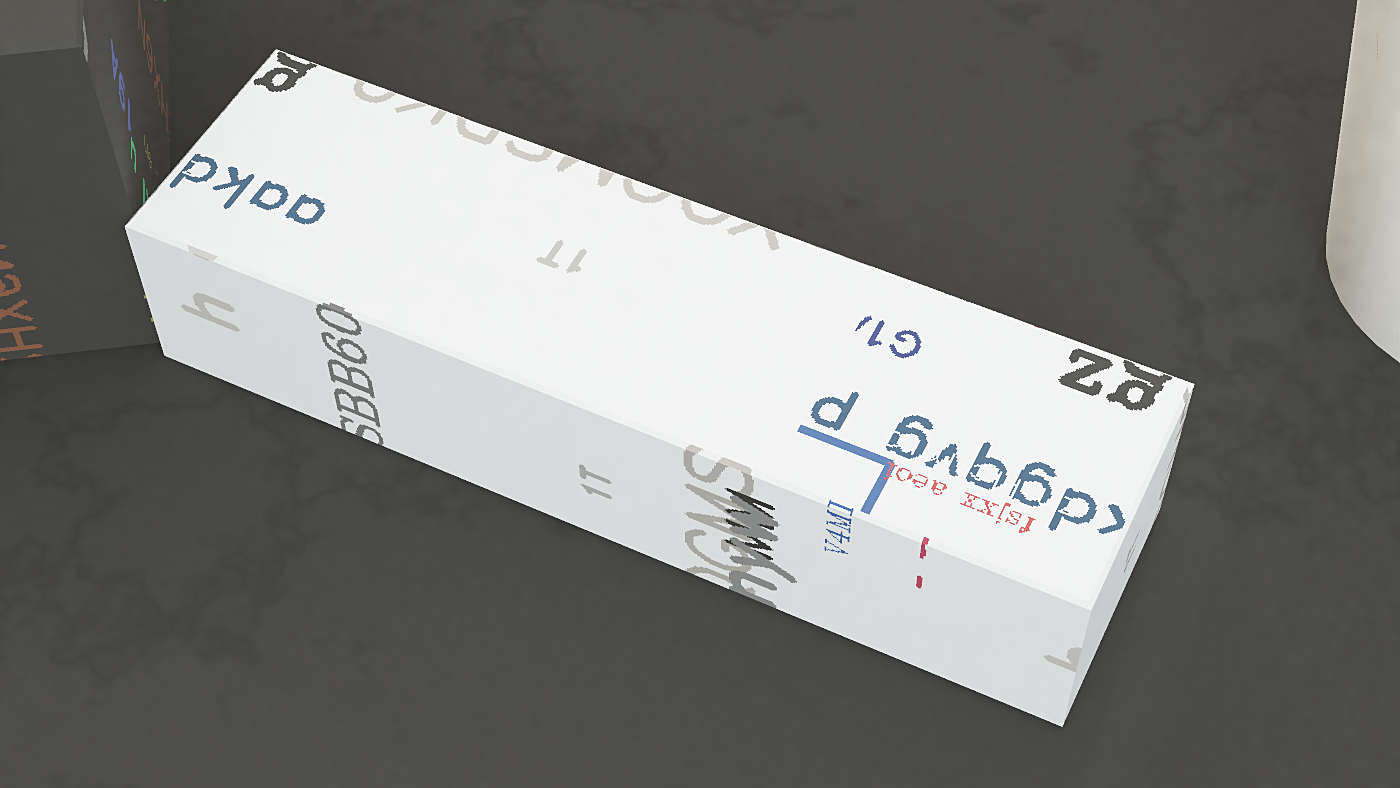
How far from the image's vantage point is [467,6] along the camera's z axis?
47.9 centimetres

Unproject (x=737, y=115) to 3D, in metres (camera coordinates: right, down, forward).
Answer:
(0.008, -0.056, 0.460)

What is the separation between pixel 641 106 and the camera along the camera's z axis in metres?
0.461

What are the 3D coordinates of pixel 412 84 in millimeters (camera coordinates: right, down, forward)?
(-58, -63, 465)

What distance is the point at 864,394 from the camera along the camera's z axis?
14.57 inches

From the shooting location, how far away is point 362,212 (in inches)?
15.52

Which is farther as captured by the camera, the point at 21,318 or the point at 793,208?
the point at 793,208

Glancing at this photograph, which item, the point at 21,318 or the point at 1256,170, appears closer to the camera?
the point at 21,318

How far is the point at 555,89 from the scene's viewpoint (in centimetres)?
46.4

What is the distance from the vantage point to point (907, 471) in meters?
0.361

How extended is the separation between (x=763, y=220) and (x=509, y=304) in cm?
7.7

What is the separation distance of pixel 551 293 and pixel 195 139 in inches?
4.35

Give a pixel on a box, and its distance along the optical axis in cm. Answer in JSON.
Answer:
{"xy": [667, 376], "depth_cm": 37.3}

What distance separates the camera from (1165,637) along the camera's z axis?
0.386 metres

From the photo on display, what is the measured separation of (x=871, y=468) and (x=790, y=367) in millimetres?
24

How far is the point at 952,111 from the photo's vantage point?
460 mm

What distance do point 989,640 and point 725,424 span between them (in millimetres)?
54

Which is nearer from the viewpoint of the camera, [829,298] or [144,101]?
[829,298]
